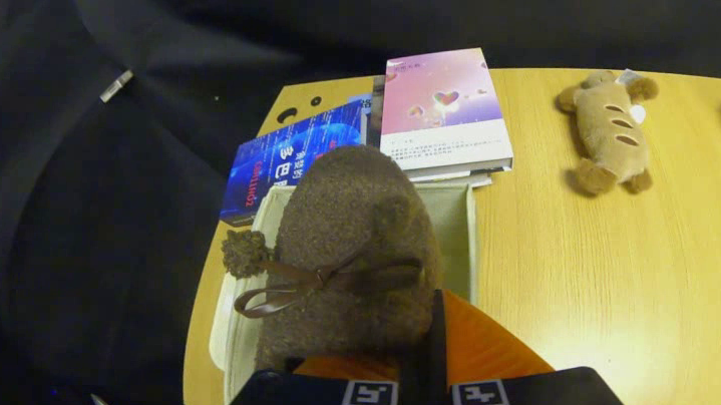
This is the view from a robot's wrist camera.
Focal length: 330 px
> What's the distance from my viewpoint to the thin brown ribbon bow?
around 13 cm
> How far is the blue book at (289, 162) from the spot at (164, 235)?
around 56 cm
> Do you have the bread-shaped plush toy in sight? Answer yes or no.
yes
